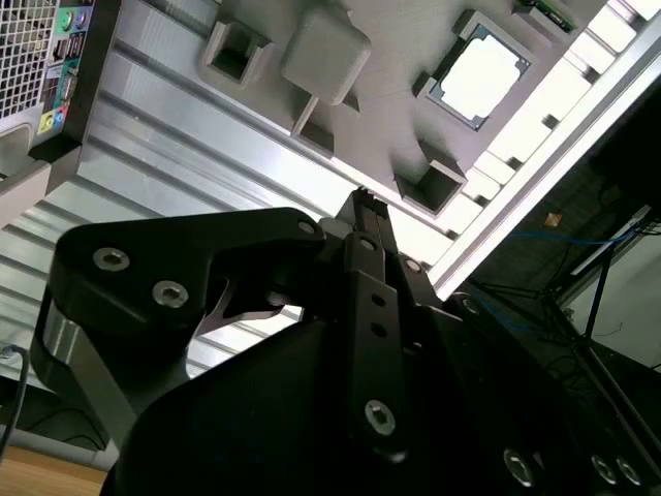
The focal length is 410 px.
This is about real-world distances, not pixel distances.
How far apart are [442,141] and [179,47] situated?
20.3 centimetres

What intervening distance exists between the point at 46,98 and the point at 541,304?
1496 mm

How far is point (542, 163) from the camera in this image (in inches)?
13.00

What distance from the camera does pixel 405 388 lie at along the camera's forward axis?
75 mm

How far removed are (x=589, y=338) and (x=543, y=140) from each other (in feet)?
3.31

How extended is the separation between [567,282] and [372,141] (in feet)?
3.97

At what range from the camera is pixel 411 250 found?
380 millimetres

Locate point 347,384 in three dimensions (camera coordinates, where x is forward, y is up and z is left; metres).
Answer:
(0.070, -0.024, -0.003)

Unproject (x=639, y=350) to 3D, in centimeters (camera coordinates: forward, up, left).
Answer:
(141.7, -37.2, -108.9)

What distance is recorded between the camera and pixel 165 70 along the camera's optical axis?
0.955ft

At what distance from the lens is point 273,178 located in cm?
33.9

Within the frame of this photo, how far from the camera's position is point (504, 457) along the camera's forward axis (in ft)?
0.22

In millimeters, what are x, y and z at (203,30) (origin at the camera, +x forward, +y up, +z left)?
(277, 146, 85)

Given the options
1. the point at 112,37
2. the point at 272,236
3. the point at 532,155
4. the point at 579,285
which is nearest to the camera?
the point at 272,236

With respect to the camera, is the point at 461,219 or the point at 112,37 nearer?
the point at 112,37

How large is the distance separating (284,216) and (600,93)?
302 millimetres

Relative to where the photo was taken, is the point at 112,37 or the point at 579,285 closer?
the point at 112,37

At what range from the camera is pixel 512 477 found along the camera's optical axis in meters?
0.06

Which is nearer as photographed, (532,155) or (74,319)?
(74,319)

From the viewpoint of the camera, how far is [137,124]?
1.026ft

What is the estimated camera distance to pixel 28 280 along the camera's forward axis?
38.9cm

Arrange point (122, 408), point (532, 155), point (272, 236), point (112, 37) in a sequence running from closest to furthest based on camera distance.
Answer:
point (122, 408), point (272, 236), point (112, 37), point (532, 155)

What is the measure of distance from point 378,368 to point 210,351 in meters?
0.41
